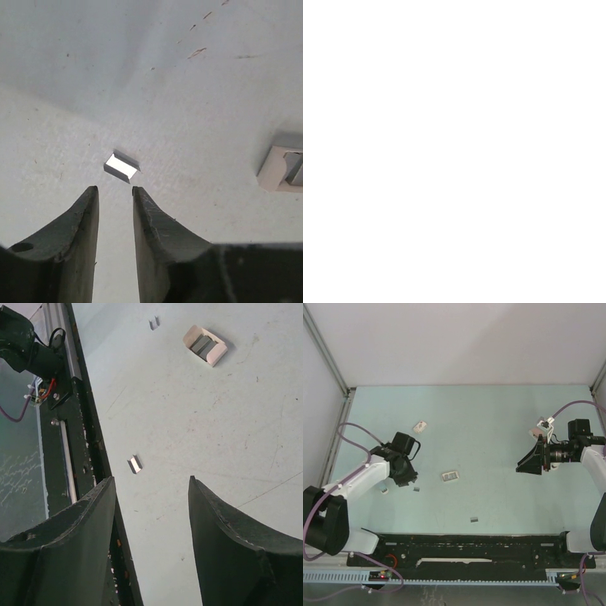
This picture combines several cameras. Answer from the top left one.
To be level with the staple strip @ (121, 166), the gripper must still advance 4.0 centimetres.
